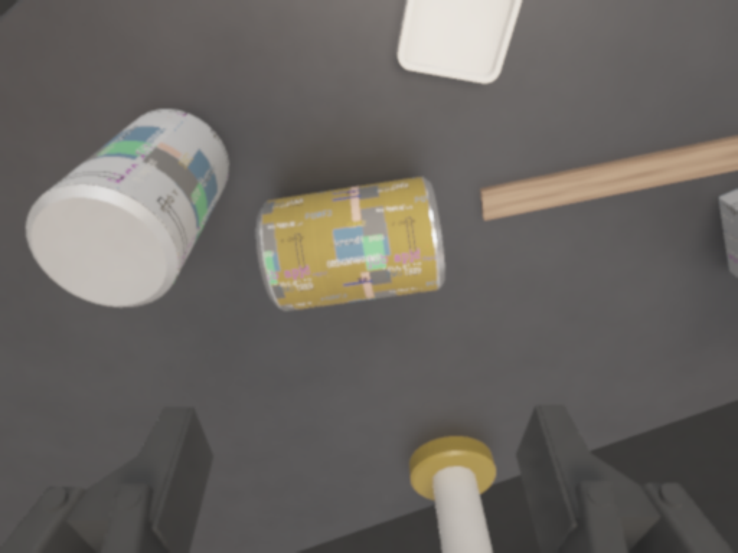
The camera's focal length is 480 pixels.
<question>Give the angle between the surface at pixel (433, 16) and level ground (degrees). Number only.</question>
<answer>0</answer>
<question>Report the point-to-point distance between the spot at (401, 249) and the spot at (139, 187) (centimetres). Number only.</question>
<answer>14</answer>
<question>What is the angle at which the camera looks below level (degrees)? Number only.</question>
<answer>55</answer>
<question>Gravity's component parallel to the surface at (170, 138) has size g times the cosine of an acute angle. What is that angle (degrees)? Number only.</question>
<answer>0</answer>
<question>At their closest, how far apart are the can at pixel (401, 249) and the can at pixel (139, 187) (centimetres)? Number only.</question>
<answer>3</answer>
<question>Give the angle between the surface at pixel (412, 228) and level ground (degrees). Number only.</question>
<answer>38</answer>
